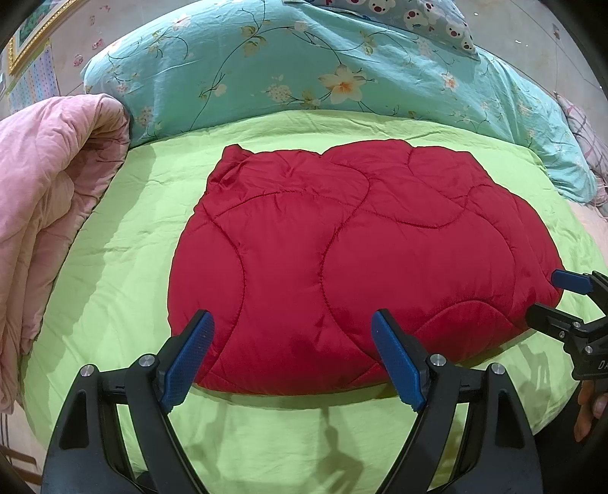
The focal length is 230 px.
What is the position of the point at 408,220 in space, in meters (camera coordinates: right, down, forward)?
(0.105, -0.025, 0.193)

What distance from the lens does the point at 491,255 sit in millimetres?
163

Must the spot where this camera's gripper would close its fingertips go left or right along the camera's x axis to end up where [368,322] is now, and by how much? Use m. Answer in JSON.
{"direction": "right", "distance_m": 0.054}

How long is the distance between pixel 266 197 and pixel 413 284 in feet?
0.527

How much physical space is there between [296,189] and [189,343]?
196 mm

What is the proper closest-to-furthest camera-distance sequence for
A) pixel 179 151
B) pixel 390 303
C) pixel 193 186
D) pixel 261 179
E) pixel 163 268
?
pixel 390 303
pixel 261 179
pixel 163 268
pixel 193 186
pixel 179 151

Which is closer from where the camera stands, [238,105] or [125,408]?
[125,408]

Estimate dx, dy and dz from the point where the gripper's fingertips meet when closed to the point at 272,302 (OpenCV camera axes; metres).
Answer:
(-0.014, 0.005, 0.037)

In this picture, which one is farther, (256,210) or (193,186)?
(193,186)

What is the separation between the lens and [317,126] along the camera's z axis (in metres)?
0.490

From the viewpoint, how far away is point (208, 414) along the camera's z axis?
0.173m

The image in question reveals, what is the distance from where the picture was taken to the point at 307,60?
0.394m

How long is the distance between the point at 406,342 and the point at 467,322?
0.123m

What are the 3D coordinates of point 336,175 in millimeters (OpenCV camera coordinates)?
(51, -85, 262)

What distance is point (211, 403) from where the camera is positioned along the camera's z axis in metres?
0.180

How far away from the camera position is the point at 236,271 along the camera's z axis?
0.611 ft

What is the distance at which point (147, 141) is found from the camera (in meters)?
0.497

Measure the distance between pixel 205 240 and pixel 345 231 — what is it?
0.419 ft

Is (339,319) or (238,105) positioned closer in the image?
(339,319)

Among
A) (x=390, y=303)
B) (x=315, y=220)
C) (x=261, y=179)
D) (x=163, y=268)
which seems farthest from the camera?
(x=163, y=268)

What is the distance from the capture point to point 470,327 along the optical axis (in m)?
0.146

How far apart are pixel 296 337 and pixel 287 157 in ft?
0.782

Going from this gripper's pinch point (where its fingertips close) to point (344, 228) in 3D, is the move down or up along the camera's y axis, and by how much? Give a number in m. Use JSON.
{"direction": "up", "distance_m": 0.051}

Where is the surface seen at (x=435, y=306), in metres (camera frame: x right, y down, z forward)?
(0.108, 0.044, 0.150)

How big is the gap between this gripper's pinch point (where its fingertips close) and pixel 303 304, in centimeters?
3.5

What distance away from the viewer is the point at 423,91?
0.432 m

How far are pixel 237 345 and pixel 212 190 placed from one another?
0.206 m
